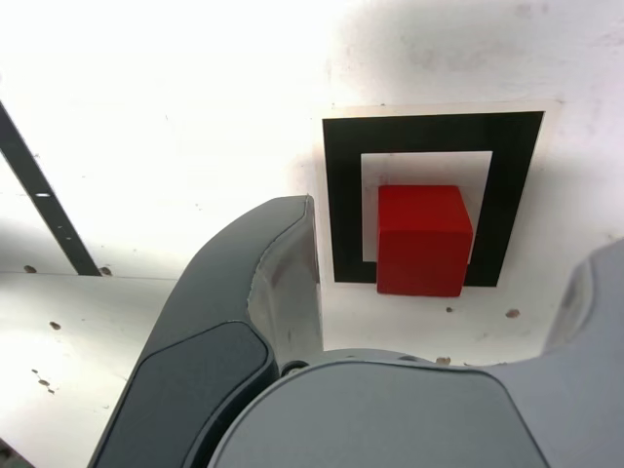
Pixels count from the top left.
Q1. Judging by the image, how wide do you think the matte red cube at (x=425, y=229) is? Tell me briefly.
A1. Just about 4.0 centimetres.

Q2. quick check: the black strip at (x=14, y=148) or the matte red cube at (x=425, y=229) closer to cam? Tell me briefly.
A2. That would be the matte red cube.

